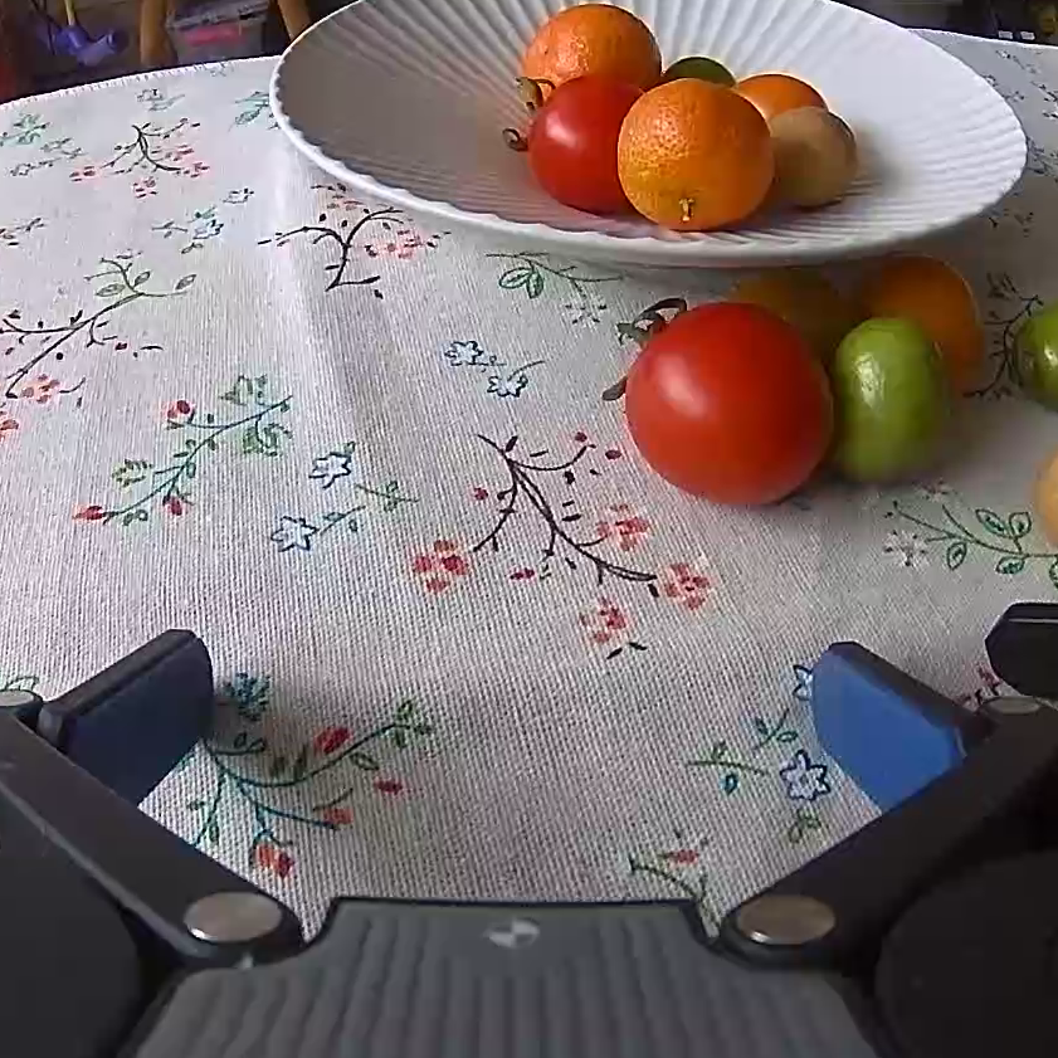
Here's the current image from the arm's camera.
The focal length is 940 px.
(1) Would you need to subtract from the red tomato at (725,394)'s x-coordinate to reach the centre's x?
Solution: yes
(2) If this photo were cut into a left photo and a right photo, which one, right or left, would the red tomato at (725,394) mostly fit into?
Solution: right
